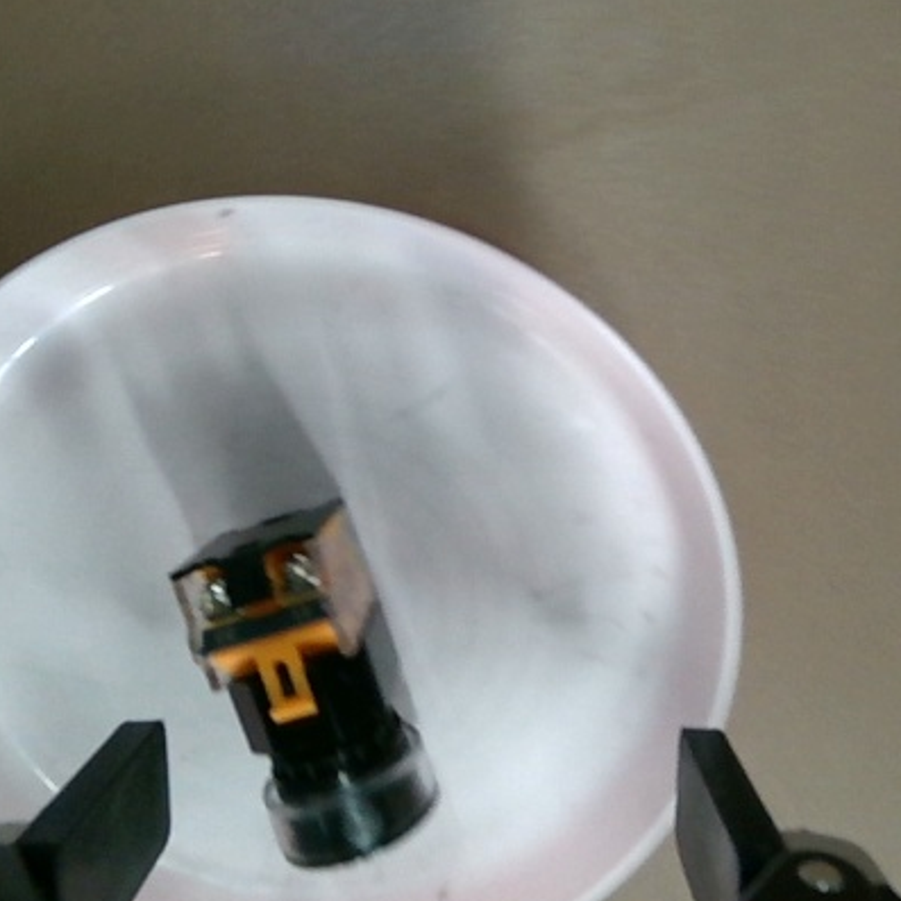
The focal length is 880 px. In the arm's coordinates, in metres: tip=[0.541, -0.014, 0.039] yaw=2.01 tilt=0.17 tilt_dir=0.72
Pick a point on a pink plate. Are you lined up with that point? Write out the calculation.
Pink plate: at (552, 452)
Going straight down, the gripper lands at: (431, 632)
Offset right in the image ≈ 0.028 m
Offset up in the image ≈ 0.045 m
Image right, in the arm's axes = (cos(yaw), sin(yaw)) = (cos(2.01), sin(2.01)) = (-0.425, 0.905)
Image up, in the arm's axes = (-sin(yaw), cos(yaw)) = (-0.905, -0.425)
Move = offset right * image right + offset up * image up = 0.028 * (-0.425, 0.905) + 0.045 * (-0.905, -0.425) = (-0.053, 0.006) m
Goal = tip + move = (0.541, -0.014) + (-0.053, 0.006) = (0.488, -0.008) m
Length of the move = sqrt((-0.053)^2 + 0.006^2) = 0.053 m
Lined up (within 0.02 m)? 0.053 >= 0.02, so no
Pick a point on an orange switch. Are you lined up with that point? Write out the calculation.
Orange switch: at (298, 677)
Going straight down, the gripper lands at: (431, 632)
Offset right in the image ≈ -0.025 m
Offset up in the image ≈ 0.012 m, after correcting for the viewing angle (in raw pixels, the point is below the landing spot)
Image right, in the arm's axes = (cos(yaw), sin(yaw)) = (cos(2.01), sin(2.01)) = (-0.425, 0.905)
Image up, in the arm's axes = (-sin(yaw), cos(yaw)) = (-0.905, -0.425)
Move = offset right * image right + offset up * image up = -0.025 * (-0.425, 0.905) + 0.012 * (-0.905, -0.425) = (0.000, -0.028) m
Goal = tip + move = (0.541, -0.014) + (0.000, -0.028) = (0.541, -0.042) m
Length of the move = sqrt(0.000^2 + (-0.028)^2) = 0.028 m
Lined up (within 0.02 m)? 0.028 >= 0.02, so no
